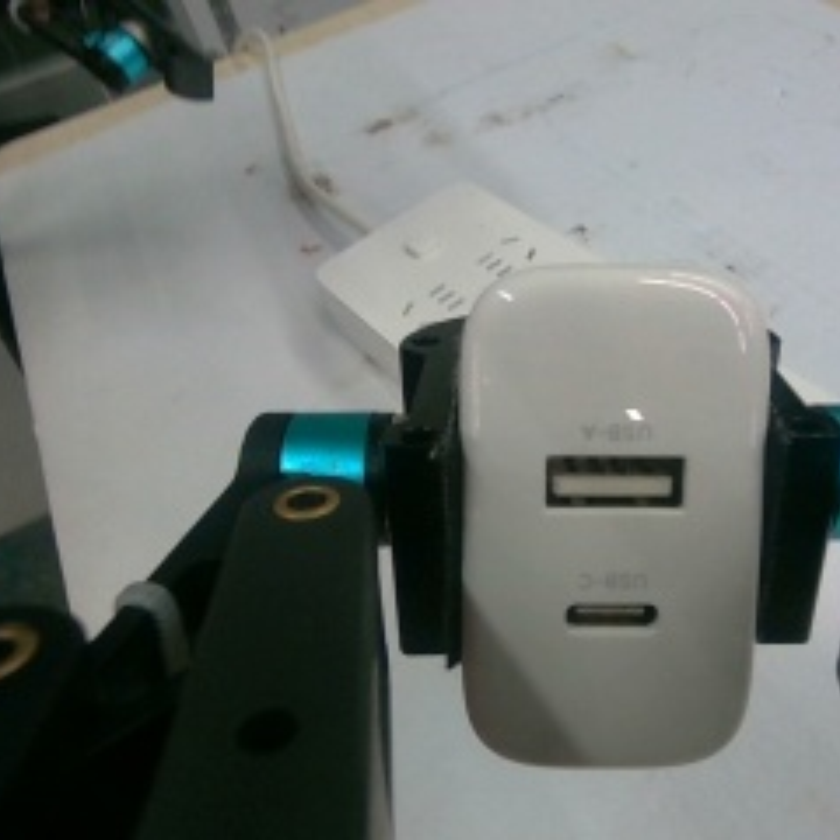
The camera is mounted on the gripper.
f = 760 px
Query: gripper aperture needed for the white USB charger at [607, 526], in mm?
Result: 35 mm
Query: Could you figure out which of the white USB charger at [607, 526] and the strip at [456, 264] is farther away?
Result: The strip
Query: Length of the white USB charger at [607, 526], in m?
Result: 0.06 m
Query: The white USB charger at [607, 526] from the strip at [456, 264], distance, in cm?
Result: 24 cm
